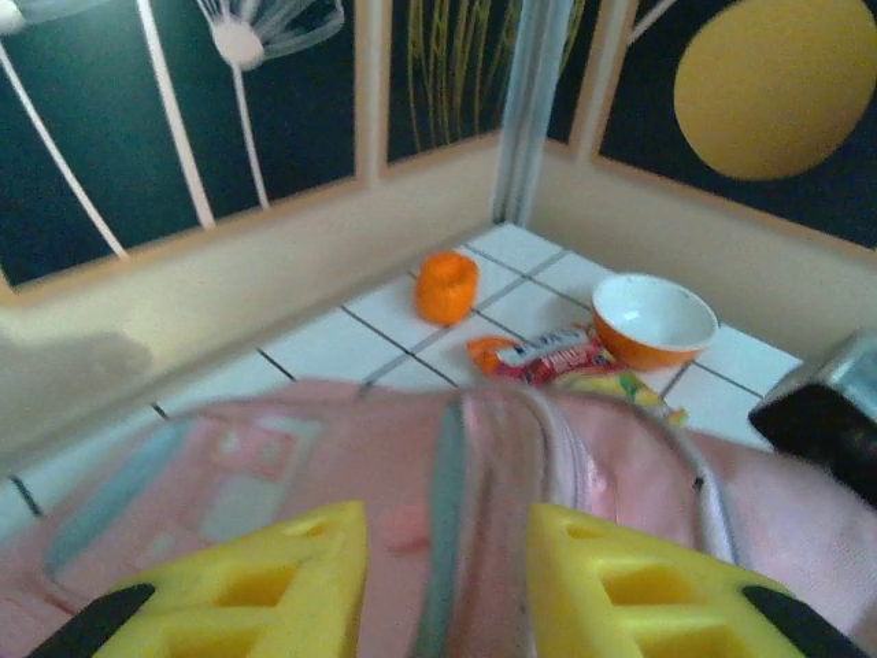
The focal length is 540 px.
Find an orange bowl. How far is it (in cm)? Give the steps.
Location: (652, 322)
Edges: (595, 322), (717, 322)
Size in the image = 717 - 595 = 122 px
Real size ~ 11.7 cm
Depth = focal length * real size / size in the image = 540 * 11.7 / 122 = 51.8 cm
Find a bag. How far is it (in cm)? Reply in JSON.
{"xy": [254, 462], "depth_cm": 39.8}
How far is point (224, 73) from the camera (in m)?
0.40
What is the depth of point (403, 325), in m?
0.55
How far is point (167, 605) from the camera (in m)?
0.06
